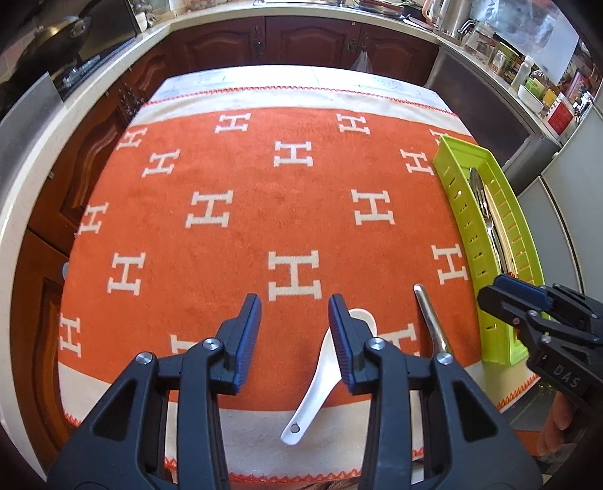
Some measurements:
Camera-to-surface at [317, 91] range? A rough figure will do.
Roughly 0.35 meters.

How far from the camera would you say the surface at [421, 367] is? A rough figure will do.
Roughly 0.07 meters.

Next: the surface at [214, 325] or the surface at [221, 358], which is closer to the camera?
The surface at [221, 358].

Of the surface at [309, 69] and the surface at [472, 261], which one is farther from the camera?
The surface at [309, 69].

